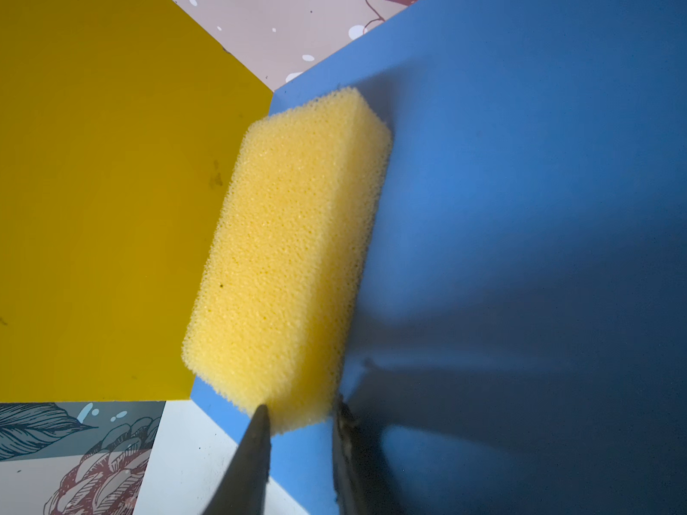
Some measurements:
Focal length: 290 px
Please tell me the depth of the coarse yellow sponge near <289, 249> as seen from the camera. around 0.101 m
